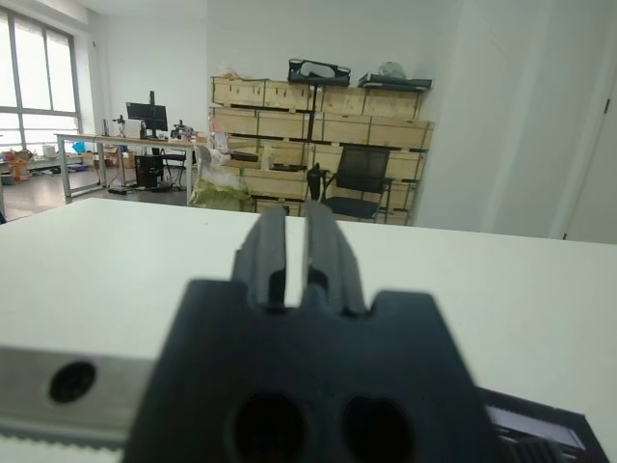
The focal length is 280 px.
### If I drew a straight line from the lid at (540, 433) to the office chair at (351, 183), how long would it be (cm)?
240.3 centimetres

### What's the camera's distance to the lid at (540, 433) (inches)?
5.9 inches

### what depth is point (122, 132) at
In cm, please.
294.6 centimetres

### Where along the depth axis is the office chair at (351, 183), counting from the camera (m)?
2.464 metres

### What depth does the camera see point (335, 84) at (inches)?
95.9 inches

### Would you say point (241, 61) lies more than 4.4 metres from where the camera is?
no

